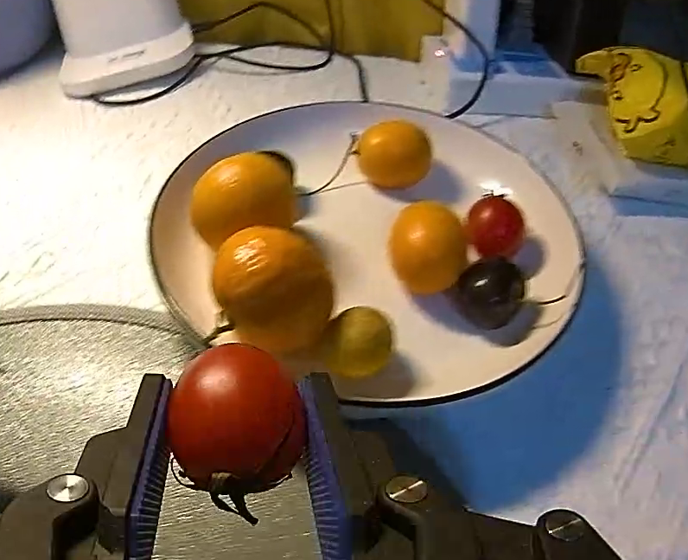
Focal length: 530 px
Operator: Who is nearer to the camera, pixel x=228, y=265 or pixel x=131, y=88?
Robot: Pixel x=228, y=265.
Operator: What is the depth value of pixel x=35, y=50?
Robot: Around 34.8 cm.
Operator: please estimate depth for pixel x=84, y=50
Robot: Around 33.5 cm.
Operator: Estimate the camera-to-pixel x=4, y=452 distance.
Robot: Around 15.2 cm.
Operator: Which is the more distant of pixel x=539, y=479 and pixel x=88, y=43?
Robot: Pixel x=88, y=43.
